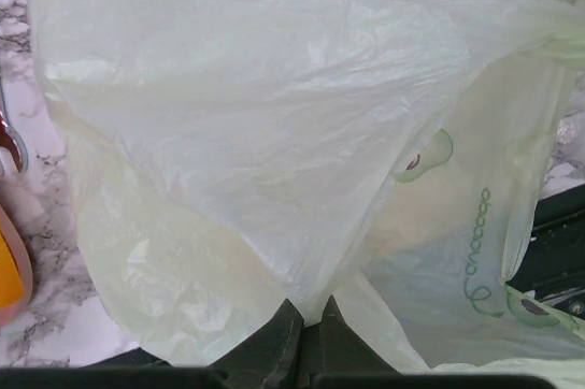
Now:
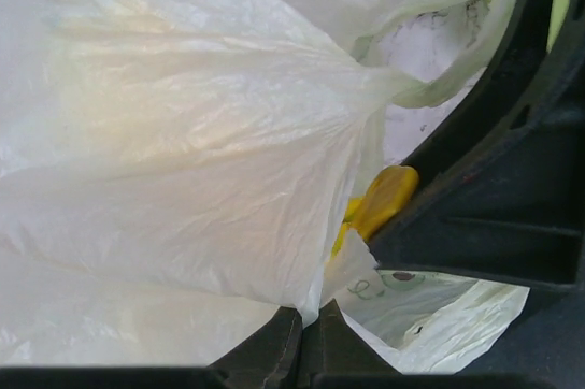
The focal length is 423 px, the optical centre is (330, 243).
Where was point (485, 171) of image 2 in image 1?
moved
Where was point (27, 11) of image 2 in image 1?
out of view
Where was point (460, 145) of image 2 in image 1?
moved
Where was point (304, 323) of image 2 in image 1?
on the gripper
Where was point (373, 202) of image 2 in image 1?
moved
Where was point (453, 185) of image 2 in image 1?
moved
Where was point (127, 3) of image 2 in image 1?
out of view
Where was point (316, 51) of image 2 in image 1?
out of view
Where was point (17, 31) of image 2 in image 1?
out of view
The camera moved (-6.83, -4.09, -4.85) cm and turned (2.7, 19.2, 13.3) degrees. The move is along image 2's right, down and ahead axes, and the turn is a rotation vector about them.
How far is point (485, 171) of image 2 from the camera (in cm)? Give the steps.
Match in image 1: it moved, so can't triangulate
Depth by eye ≈ 14.8 cm
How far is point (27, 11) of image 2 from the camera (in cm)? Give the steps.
Match in image 1: out of view, so can't triangulate
Depth by eye ≈ 26.5 cm
